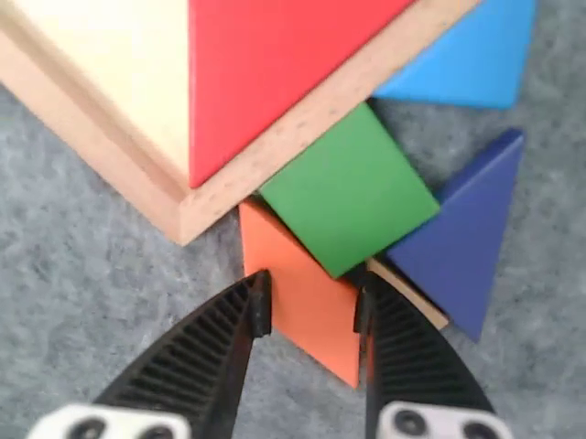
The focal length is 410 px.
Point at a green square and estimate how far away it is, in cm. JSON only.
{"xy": [349, 192], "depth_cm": 10.8}
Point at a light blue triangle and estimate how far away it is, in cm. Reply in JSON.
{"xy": [467, 59], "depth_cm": 9.6}
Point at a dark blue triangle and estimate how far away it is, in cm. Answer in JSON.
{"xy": [462, 248], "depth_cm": 11.8}
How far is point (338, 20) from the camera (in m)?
0.093
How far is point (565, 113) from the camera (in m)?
0.112
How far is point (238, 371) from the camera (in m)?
0.100
